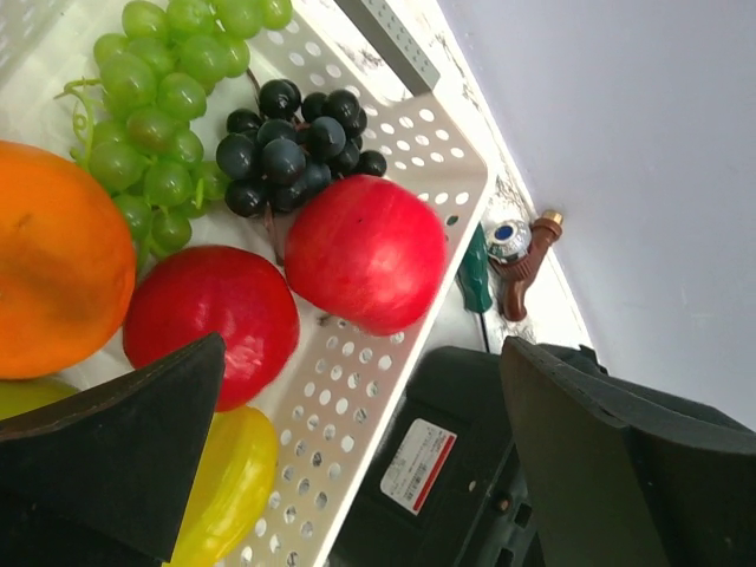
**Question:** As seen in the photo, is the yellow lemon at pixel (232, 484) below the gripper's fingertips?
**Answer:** Yes.

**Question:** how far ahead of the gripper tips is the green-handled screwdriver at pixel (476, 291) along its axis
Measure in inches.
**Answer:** 6.1 inches.

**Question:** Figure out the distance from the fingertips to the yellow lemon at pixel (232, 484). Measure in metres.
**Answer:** 0.110 metres.

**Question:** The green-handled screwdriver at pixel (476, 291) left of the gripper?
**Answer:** No.

